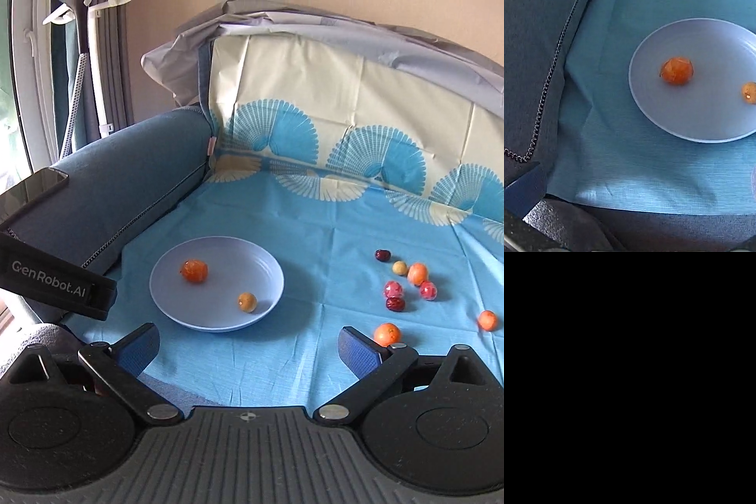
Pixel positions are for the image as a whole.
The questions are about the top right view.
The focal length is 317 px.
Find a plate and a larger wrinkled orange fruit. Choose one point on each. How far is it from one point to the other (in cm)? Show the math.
Plate: at (704, 125), depth ≈ 36.3 cm
Larger wrinkled orange fruit: at (677, 70), depth ≈ 38.9 cm
Difference in the image plane ≈ 7.2 cm
Depth difference = 38.9 − 36.3 = 2.6 cm
Total distance = √(difference in the image plane² + depth difference²) = √(7.2² + 2.6²) = 7.7 cm
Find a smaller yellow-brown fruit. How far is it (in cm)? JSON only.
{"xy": [751, 91], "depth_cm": 37.0}
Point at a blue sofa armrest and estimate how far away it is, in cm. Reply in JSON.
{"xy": [520, 25], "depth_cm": 33.0}
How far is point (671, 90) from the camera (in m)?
0.40
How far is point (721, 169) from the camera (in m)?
0.34
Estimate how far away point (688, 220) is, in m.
0.30
